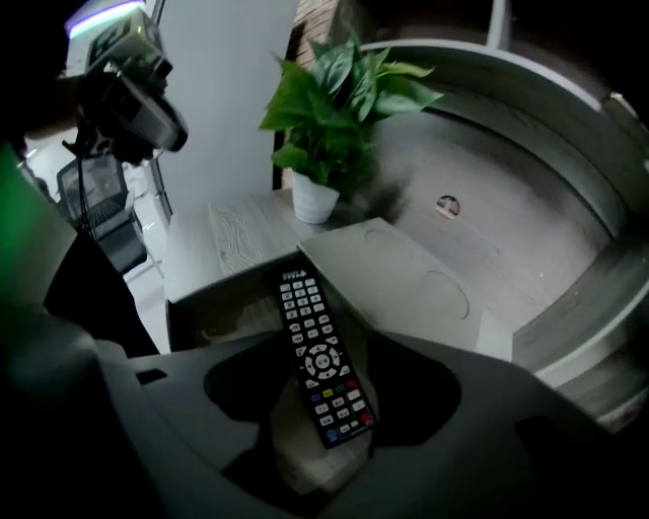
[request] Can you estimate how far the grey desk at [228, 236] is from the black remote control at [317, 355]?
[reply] 24.8 cm
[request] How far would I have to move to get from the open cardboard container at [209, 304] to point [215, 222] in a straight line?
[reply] 20.7 cm
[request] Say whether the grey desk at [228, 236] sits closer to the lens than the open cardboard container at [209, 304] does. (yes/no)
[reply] no
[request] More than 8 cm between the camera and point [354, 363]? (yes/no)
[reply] yes
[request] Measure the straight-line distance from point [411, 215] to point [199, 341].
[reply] 43.2 cm
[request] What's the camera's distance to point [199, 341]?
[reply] 12.3 cm
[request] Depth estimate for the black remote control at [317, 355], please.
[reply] 12.5 cm
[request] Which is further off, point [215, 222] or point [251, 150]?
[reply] point [251, 150]
